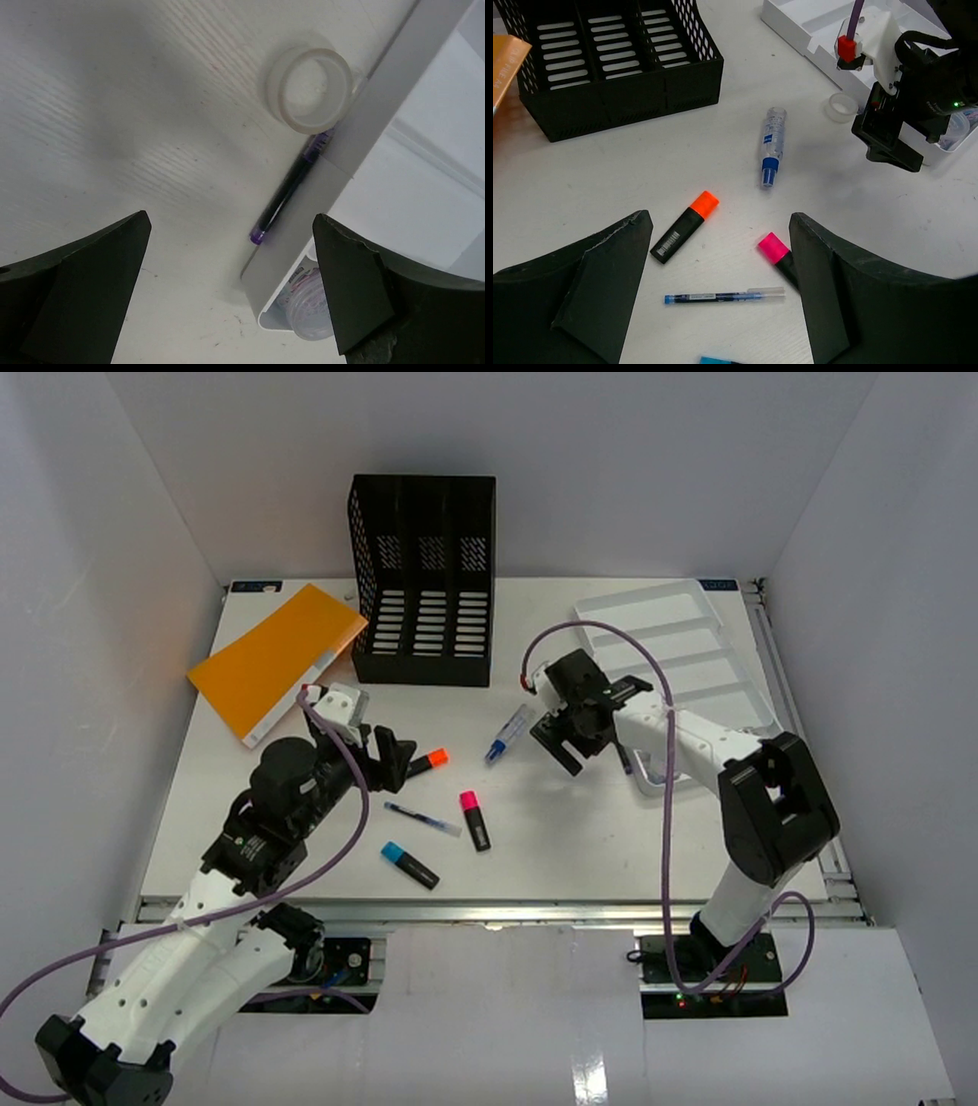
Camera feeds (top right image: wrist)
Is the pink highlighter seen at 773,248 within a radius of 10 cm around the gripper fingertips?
No.

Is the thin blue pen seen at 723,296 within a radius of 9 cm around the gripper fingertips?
No.

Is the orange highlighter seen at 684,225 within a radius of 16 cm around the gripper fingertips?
No.

